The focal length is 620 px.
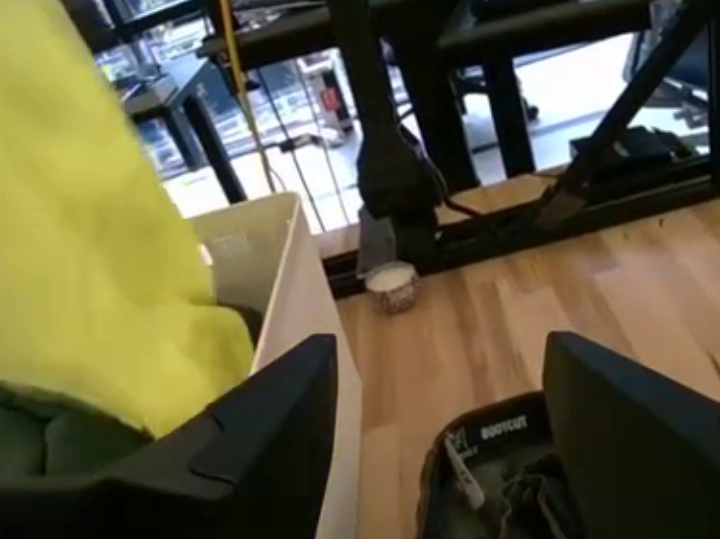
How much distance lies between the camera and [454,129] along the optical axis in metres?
1.05

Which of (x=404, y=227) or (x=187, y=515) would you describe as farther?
(x=404, y=227)

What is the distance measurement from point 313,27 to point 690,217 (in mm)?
670

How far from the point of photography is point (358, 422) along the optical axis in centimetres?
59.9

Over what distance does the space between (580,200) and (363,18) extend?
1.133 ft

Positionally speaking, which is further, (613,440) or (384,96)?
(384,96)

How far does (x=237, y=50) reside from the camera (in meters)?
1.06

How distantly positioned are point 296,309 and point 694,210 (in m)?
0.52

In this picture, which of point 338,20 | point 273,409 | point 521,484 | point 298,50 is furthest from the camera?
point 298,50

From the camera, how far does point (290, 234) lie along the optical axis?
48.1 centimetres

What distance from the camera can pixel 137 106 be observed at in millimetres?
2042

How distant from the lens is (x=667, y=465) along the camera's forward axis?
0.07 meters

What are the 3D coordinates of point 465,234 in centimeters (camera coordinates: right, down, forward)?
(13.5, -4.4, 79.2)

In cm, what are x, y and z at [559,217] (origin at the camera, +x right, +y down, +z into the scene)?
(24.5, -6.3, 75.4)

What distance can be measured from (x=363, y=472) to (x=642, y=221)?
44.8 centimetres

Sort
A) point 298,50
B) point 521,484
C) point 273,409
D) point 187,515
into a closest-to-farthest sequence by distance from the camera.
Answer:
point 187,515
point 273,409
point 521,484
point 298,50

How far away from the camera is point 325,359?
9.2 centimetres

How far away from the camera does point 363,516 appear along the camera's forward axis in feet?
1.70

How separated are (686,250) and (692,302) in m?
0.09

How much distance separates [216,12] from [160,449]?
106.7cm

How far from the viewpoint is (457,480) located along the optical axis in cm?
48.7

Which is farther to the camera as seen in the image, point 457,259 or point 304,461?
point 457,259

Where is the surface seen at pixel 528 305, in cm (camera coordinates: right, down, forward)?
(18.4, 4.0, 67.1)
